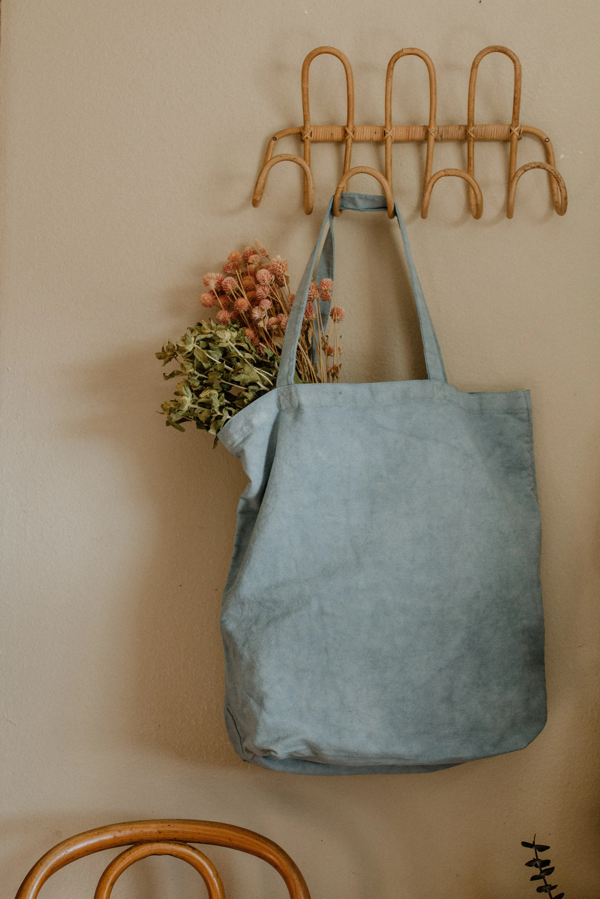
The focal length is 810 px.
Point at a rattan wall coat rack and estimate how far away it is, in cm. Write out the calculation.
Position in the image: (414, 135)
Opposite edges: (273, 135), (551, 146)
Span in the image = √((551 − 273)² + (146 − 135)²) = 278 px
Physical span ≈ 35.7 cm
Depth = focal length × physical span ÷ span in the image = 810 × 35.7 ÷ 278 = 104.0 cm
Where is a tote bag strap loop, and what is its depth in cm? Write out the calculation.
Position in the image: (327, 272)
Opposite edges: (342, 195), (430, 378)
Span in the image = √((430 − 342)² + (378 − 195)²) = 203 px
Physical span ≈ 24.7 cm
Depth = focal length × physical span ÷ span in the image = 810 × 24.7 ÷ 203 = 98.6 cm
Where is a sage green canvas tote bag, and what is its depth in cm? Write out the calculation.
Position in the image: (381, 566)
Opposite edges: (377, 198), (386, 769)
Span in the image = √((386 − 377)² + (769 − 198)²) = 571 px
Physical span ≈ 66.3 cm
Depth = focal length × physical span ÷ span in the image = 810 × 66.3 ÷ 571 = 94.1 cm
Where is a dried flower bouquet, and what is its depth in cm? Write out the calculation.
Position in the image: (247, 342)
Opposite edges: (166, 417), (328, 279)
Span in the image = √((328 − 166)² + (417 − 279)²) = 213 px
Physical span ≈ 25.7 cm
Depth = focal length × physical span ÷ span in the image = 810 × 25.7 ÷ 213 = 97.7 cm
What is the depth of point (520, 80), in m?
1.02
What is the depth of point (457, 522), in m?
0.94
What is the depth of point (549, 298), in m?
1.06
